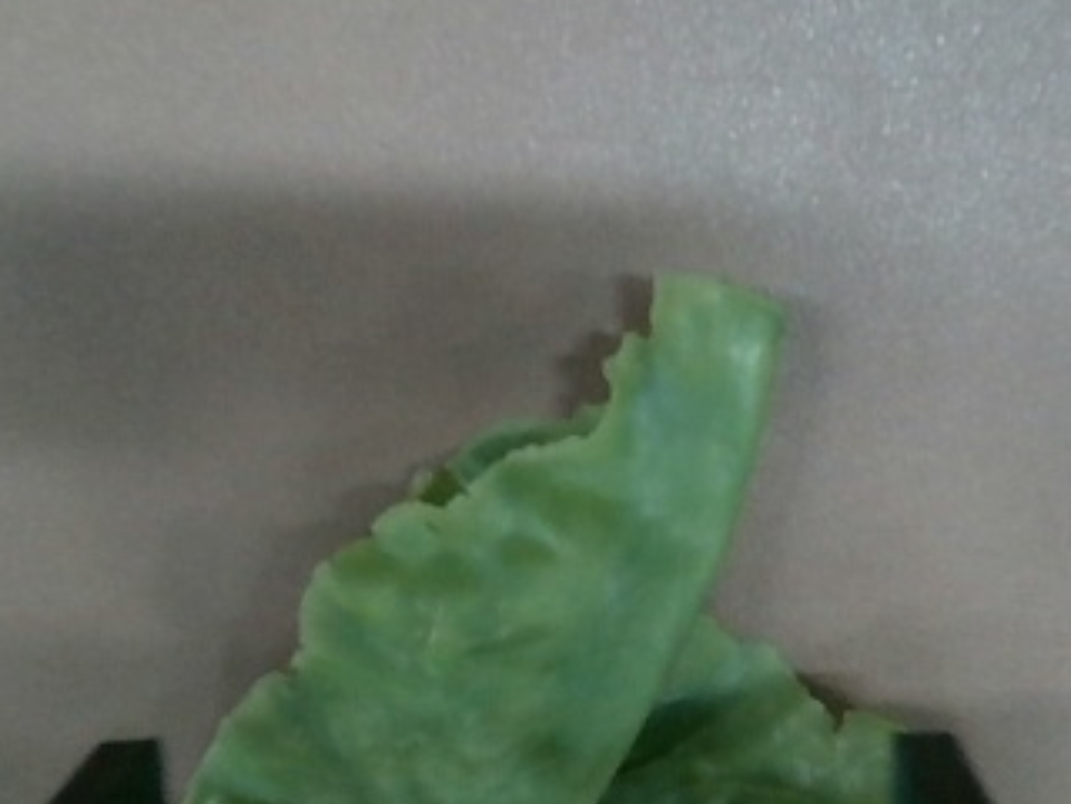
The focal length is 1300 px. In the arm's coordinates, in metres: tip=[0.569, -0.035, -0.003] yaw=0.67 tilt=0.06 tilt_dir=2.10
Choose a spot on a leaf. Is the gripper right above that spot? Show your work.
Leaf: at (547, 785)
Going straight down, the gripper lands at: (532, 761)
Gap right in the picture ≈ 0.002 m
Gap up in the picture ≈ 0.002 m
Picture right, in the arm's axes = (cos(yaw), sin(yaw)) = (cos(0.67), sin(0.67)) = (0.784, 0.621)
Picture up, in the arm's axes = (-sin(yaw), cos(yaw)) = (-0.621, 0.784)
Move = gap right · picture right + gap up · picture up = 0.002 · (0.784, 0.621) + 0.002 · (-0.621, 0.784) = (0.000, 0.003) m
Target = tip + move = (0.569, -0.035) + (0.000, 0.003) = (0.569, -0.032) m
Length of the move = √(0.000² + 0.003²) = 0.003 m
Lined up (within 0.02 m)? 0.003 < 0.02, so yes
